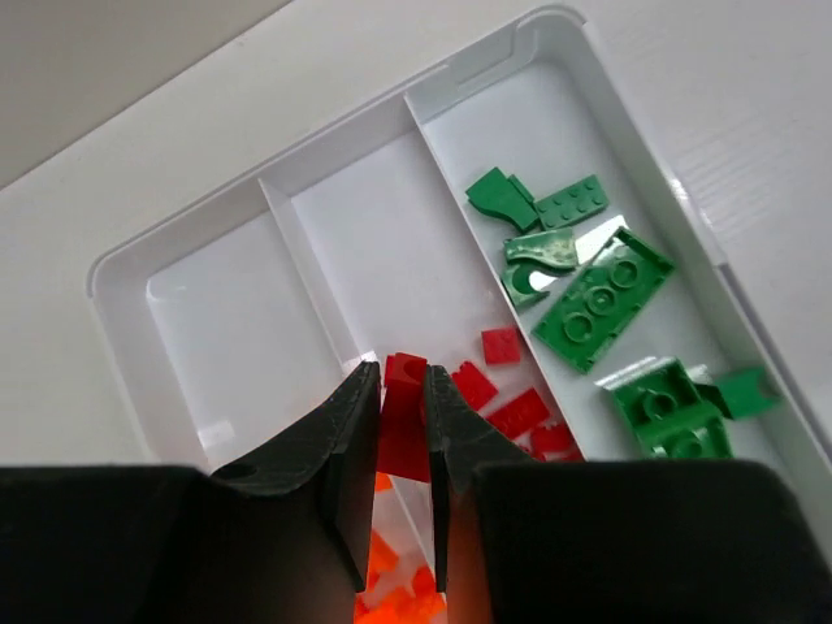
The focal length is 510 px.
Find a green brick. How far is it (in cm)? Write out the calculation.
Pixel: (625, 273)
Endpoints: (557, 352), (648, 247)
Size in pixels = √((648 - 557)² + (352 - 247)²) = 139 px
Real size ≈ 6.2 cm
Distance = focal length · real size / size in pixels = 510 · 6.2 / 139 = 22.7 cm
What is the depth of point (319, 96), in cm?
28.3
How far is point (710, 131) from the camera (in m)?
0.246
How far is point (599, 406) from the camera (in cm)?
23.8
